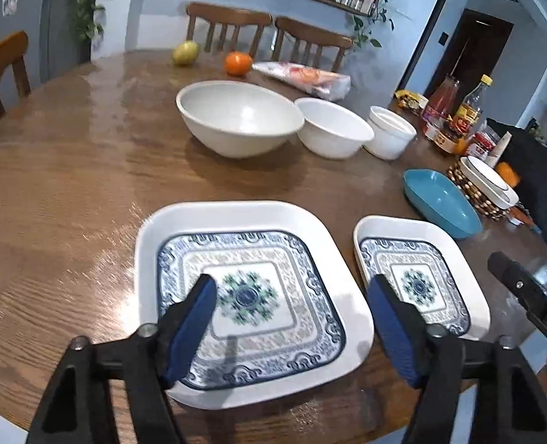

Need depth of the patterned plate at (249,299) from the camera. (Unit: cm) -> 17.2
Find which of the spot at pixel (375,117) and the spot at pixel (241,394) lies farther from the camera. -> spot at pixel (375,117)
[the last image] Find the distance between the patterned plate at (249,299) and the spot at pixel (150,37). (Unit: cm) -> 158.8
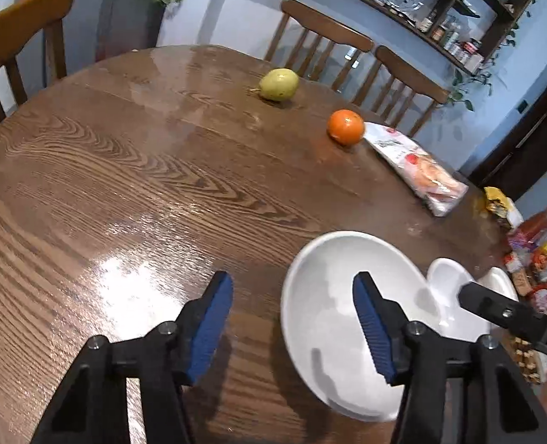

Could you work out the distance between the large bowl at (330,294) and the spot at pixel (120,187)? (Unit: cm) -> 20.0
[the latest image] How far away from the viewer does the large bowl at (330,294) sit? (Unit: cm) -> 19.4
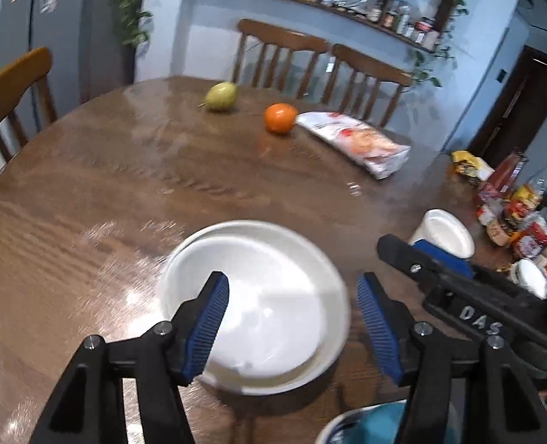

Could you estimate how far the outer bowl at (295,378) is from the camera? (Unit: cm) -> 14.9
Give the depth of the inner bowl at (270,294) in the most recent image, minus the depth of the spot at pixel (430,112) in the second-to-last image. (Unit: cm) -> -77.6
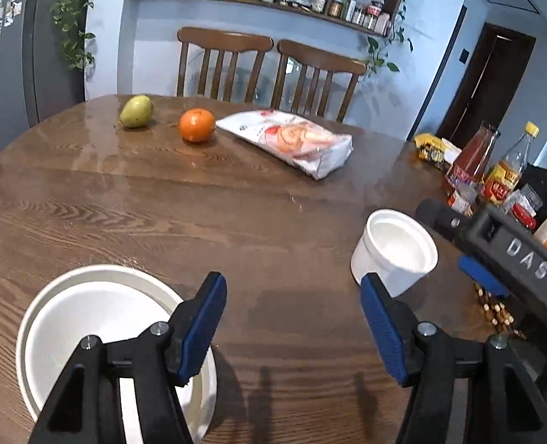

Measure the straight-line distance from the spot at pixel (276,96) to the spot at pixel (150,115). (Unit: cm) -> 81.5
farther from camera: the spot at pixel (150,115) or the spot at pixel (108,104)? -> spot at pixel (108,104)
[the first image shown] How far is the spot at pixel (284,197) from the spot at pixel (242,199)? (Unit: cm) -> 4.3
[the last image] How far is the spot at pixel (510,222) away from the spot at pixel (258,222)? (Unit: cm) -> 25.0
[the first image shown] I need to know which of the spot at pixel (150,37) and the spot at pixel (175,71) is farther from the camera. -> spot at pixel (150,37)
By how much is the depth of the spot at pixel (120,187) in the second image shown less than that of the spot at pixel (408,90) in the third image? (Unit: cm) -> 97.6
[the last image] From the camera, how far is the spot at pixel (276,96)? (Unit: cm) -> 108.0
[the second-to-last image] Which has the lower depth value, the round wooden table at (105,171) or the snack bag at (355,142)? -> round wooden table
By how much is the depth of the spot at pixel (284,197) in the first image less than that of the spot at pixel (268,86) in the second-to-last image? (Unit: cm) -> 88.2
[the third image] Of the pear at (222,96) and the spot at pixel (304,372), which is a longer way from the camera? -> pear at (222,96)
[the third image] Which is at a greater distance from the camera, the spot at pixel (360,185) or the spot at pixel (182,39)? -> spot at pixel (182,39)
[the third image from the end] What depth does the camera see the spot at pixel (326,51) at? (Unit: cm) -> 92.9
